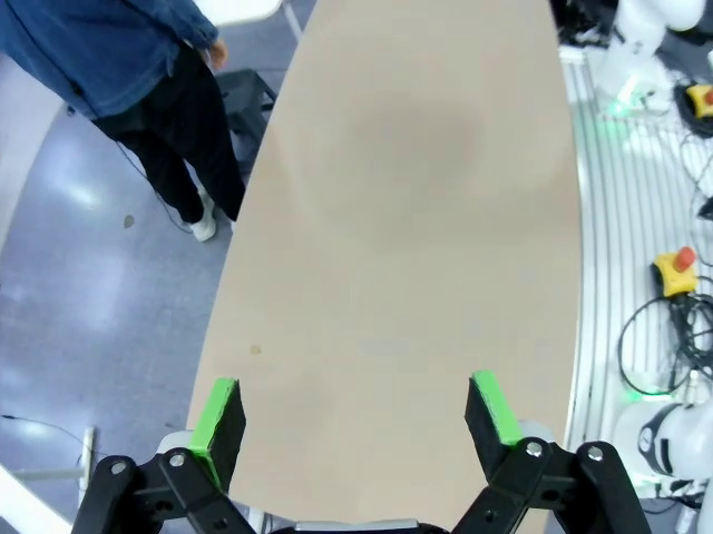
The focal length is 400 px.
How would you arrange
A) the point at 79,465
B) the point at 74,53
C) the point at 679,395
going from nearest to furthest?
the point at 679,395
the point at 74,53
the point at 79,465

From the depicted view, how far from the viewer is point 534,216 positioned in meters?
0.608

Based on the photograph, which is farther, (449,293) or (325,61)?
(325,61)

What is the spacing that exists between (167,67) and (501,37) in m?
0.778

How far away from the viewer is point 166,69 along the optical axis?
2.687ft

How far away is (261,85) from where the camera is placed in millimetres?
1538

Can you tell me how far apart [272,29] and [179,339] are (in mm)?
1952

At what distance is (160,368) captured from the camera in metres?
1.667

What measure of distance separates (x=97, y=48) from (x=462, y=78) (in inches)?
31.18

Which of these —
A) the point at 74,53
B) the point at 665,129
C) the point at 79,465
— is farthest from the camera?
the point at 79,465

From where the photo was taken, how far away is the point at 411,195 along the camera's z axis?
664 mm

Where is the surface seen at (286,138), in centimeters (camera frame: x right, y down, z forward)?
(-13.5, -26.9, 76.1)

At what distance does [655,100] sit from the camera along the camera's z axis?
2.337 ft

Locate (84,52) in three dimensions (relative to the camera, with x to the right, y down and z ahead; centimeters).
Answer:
(-59.8, -48.9, 64.9)

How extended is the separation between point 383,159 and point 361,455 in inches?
19.43

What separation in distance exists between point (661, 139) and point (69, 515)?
2.930 metres

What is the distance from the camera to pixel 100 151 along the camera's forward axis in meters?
2.217

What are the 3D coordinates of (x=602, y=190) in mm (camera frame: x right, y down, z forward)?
(521, -177, 733)

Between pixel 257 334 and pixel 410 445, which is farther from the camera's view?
pixel 257 334

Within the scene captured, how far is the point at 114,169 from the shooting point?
212.7 cm

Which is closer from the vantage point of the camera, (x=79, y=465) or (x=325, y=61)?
(x=325, y=61)

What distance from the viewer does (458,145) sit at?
2.216 feet

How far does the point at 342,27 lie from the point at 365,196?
48.5 centimetres
